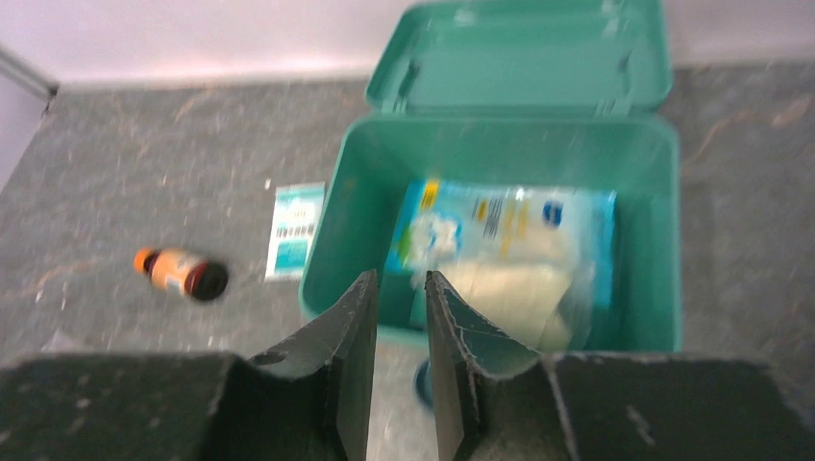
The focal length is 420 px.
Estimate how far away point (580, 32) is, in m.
0.350
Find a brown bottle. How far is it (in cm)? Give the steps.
Position in the image: (179, 271)
Opposite edges: (174, 290), (186, 252)
Span in the image = √((186 − 174)² + (290 − 252)²) = 40 px
Physical span ≈ 3.9 cm
Depth = focal length × physical span ÷ span in the image = 420 × 3.9 ÷ 40 = 41.0 cm
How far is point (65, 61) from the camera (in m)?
0.648
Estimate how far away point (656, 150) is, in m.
0.252
